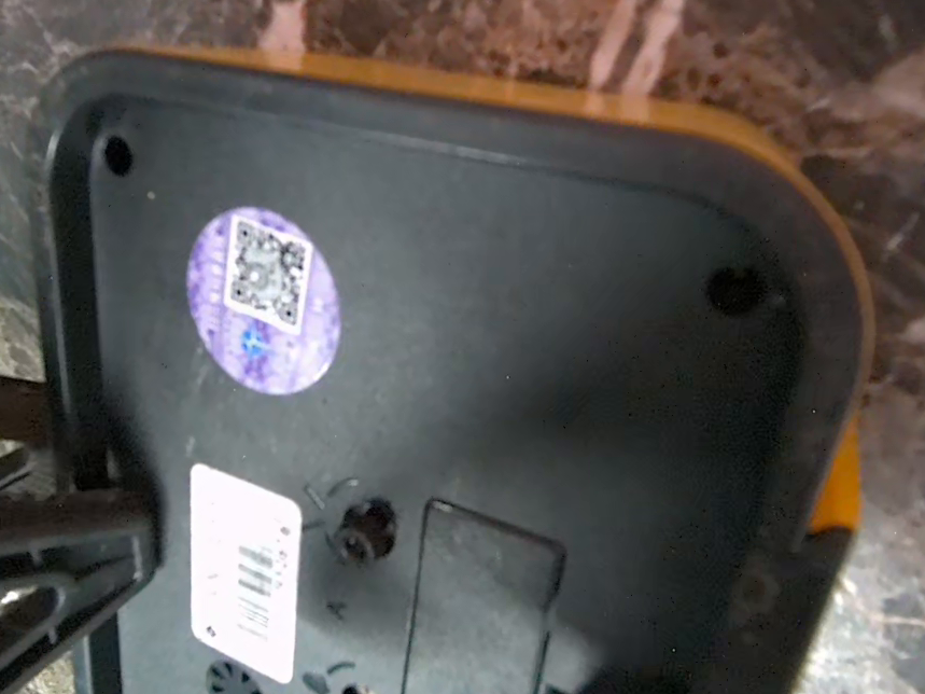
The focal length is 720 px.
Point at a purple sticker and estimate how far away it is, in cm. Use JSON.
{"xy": [265, 299], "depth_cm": 9.2}
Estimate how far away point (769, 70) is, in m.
0.093
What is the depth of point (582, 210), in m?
0.071
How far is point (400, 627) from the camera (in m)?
0.099
